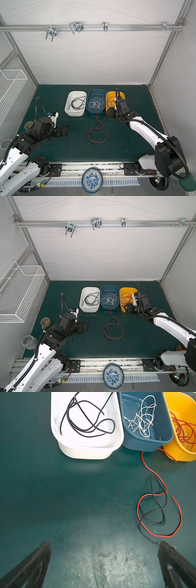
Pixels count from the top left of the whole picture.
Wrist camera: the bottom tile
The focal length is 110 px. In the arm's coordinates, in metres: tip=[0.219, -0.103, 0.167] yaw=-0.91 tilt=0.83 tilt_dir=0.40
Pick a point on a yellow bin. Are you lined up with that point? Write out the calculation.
Yellow bin: pixel (186, 456)
Going straight down, the gripper lands at: (82, 535)
Offset right in the picture ≈ 0.310 m
Offset up in the picture ≈ 0.213 m
Picture right, in the arm's axes = (cos(yaw), sin(yaw)) = (cos(-0.91), sin(-0.91)) = (0.614, -0.790)
Picture up, in the arm's axes = (-sin(yaw), cos(yaw)) = (0.790, 0.614)
Move = offset right × picture right + offset up × picture up = 0.310 × (0.614, -0.790) + 0.213 × (0.790, 0.614) = (0.359, -0.114) m
Goal = tip + move = (0.219, -0.103) + (0.359, -0.114) = (0.578, -0.217) m
Length of the move = √(0.359² + (-0.114)²) = 0.377 m
Lined up (within 0.02 m)? 0.377 ≥ 0.02, so no
